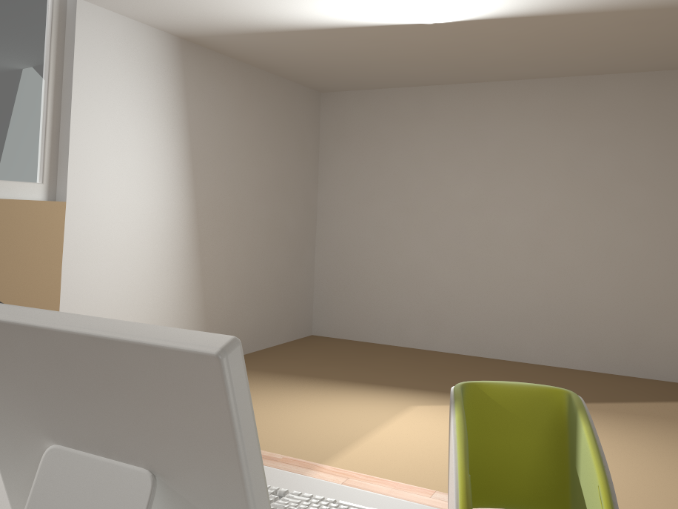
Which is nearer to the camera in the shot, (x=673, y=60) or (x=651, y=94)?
(x=673, y=60)

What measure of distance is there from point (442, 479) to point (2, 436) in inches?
106

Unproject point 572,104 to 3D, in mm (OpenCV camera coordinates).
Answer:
(2128, -1366, 5827)

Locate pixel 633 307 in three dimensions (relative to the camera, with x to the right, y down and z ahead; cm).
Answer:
(253, 45, 569)

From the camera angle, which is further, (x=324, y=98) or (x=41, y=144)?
(x=324, y=98)

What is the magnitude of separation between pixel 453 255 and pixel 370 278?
0.92 metres

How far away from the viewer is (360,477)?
3.32 metres

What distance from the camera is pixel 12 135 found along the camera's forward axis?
12.7 feet

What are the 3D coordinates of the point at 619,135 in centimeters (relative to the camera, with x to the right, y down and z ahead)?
(247, -104, 566)

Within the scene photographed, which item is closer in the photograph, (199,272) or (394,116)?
(199,272)

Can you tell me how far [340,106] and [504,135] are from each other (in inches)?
71.3

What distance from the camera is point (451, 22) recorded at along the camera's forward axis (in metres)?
4.33

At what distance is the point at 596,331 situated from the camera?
5.84 meters

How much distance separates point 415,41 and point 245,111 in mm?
1755

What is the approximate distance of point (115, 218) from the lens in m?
4.52

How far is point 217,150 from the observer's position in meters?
5.46

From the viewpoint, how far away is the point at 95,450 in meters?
0.87

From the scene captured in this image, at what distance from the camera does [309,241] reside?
275 inches

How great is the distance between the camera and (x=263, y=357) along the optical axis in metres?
5.96

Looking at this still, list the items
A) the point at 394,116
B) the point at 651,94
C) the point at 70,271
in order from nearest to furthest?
1. the point at 70,271
2. the point at 651,94
3. the point at 394,116

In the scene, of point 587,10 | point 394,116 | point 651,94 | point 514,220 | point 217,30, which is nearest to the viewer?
point 587,10

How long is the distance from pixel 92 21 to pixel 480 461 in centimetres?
375

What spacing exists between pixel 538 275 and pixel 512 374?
979mm
